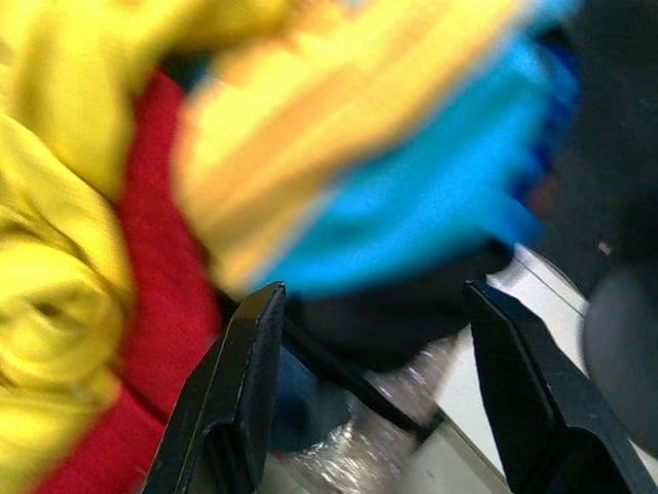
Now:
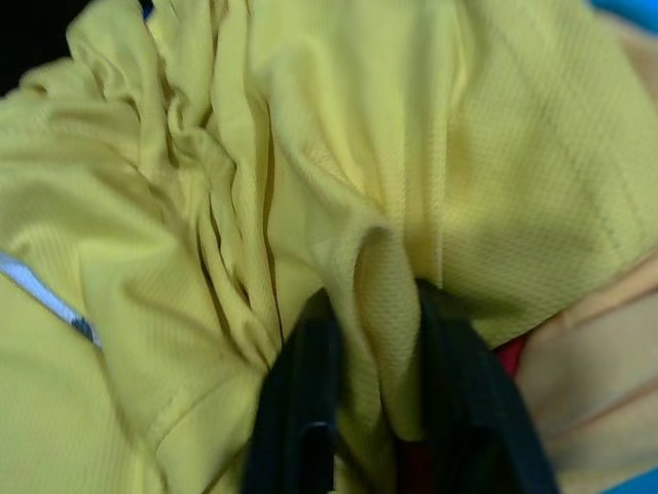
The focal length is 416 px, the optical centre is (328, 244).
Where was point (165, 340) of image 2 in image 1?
out of view
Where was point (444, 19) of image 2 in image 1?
out of view
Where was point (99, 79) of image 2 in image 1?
out of view
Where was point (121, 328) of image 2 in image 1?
out of view
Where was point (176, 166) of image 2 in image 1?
out of view
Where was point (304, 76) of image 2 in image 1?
out of view
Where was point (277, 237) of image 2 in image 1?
out of view
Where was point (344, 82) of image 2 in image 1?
out of view
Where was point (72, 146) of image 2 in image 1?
out of view
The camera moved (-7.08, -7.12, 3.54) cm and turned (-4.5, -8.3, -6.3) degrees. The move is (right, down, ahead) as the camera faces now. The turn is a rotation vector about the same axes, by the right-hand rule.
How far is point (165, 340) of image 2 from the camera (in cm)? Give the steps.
Match in image 1: out of view, so can't triangulate
Depth ≈ 9.5 cm
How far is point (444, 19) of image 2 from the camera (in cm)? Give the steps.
Match in image 1: out of view, so can't triangulate
Depth ≈ 9.2 cm
